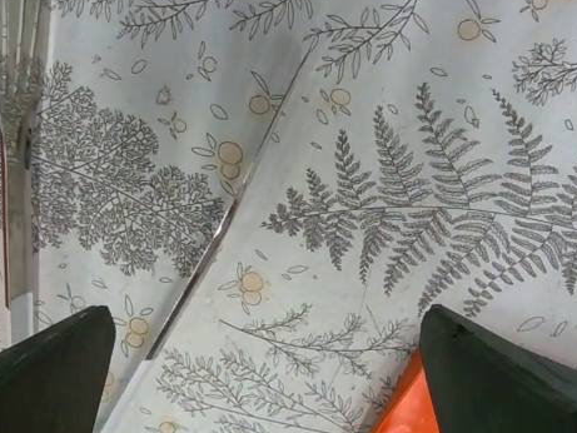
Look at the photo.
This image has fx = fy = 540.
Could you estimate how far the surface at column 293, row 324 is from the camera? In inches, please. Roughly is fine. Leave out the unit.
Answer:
10
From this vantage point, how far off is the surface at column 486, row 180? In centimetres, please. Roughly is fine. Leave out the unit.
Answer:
23
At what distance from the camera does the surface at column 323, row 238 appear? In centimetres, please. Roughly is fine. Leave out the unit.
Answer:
24
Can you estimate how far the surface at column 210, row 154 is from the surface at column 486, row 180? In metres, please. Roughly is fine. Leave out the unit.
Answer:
0.12
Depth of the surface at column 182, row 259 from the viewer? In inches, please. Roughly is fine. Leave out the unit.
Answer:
10
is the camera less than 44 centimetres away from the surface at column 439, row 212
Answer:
Yes.
